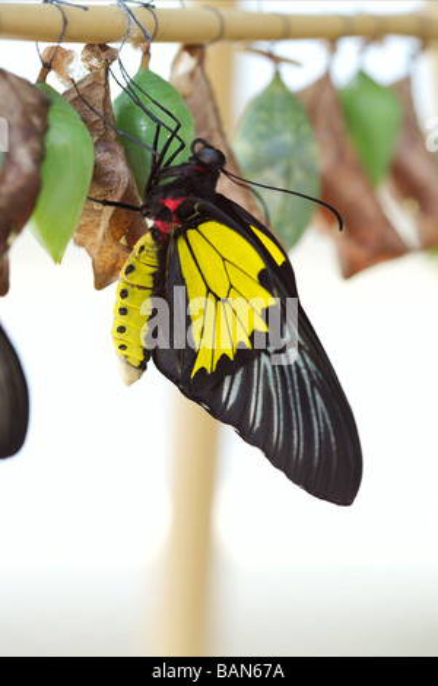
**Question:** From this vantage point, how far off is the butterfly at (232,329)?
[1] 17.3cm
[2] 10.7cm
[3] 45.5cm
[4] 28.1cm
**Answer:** [4] 28.1cm

